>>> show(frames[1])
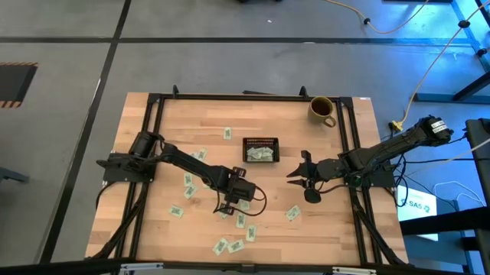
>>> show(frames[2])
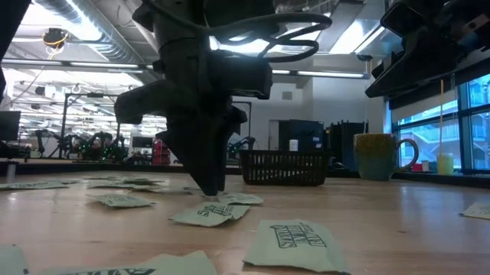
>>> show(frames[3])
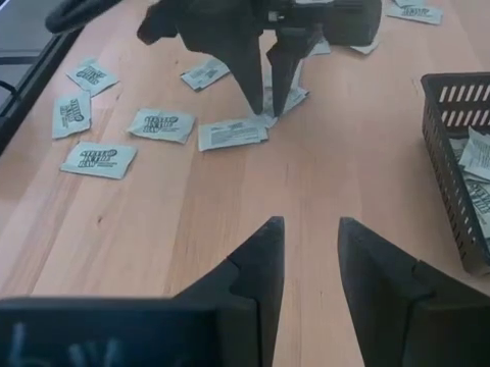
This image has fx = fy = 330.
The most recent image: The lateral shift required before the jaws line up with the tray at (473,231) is 10.1 cm right.
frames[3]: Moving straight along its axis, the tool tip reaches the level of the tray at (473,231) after 7.2 cm.
